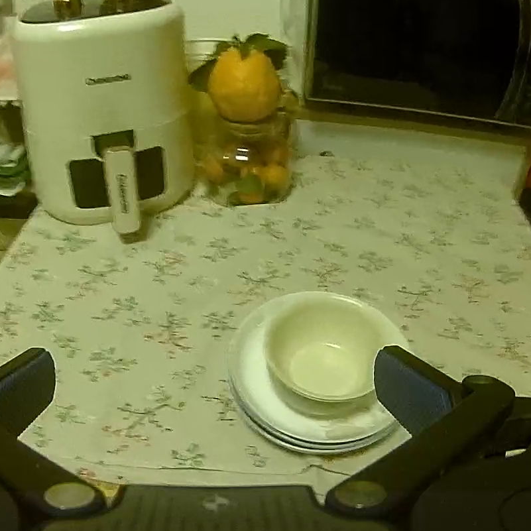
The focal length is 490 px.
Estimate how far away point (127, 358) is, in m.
0.499
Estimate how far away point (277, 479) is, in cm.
38.7
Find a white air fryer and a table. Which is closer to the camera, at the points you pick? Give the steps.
White air fryer: pixel (103, 105), depth: about 57.9 cm
Table: pixel (451, 237), depth: about 67.1 cm
Depths: 57.9 < 67.1
Answer: white air fryer
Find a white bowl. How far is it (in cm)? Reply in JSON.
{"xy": [321, 347], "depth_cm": 45.6}
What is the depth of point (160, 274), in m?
0.601
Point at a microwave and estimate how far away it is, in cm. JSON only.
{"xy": [437, 42], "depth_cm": 66.4}
